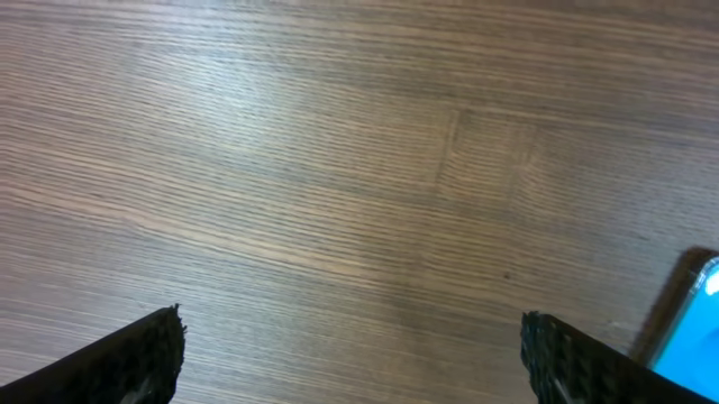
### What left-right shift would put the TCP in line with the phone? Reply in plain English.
For the phone: 163 mm right.

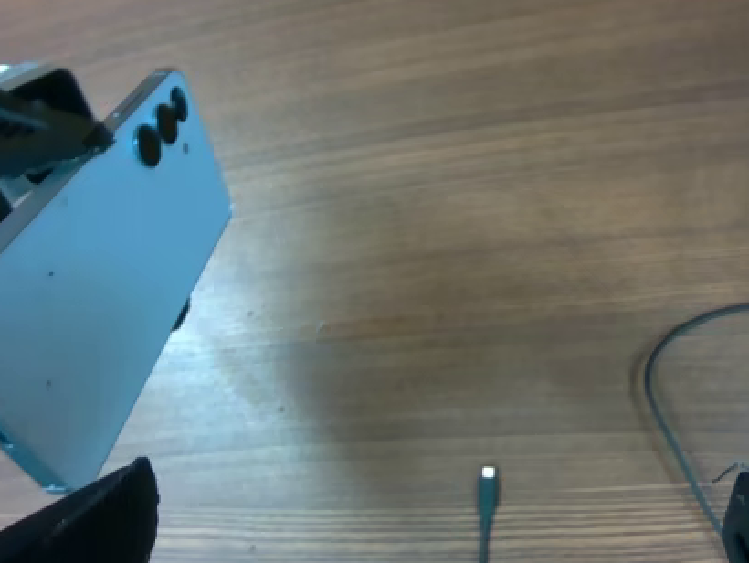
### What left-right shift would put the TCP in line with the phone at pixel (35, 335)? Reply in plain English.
For the phone: 107 mm left.

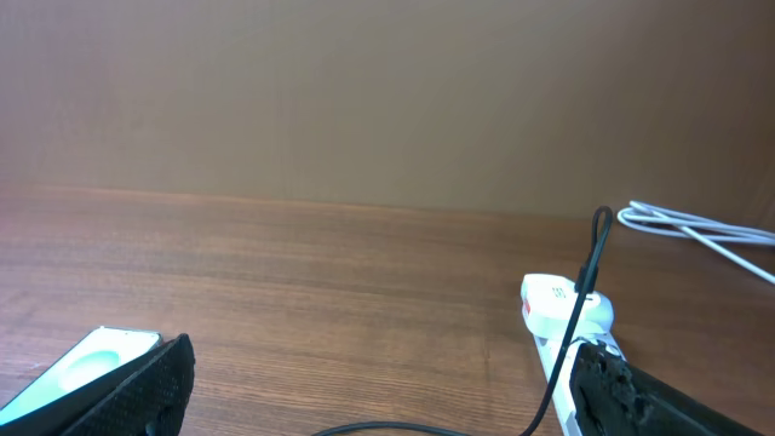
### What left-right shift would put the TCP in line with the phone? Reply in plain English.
For the phone: 238 mm left.

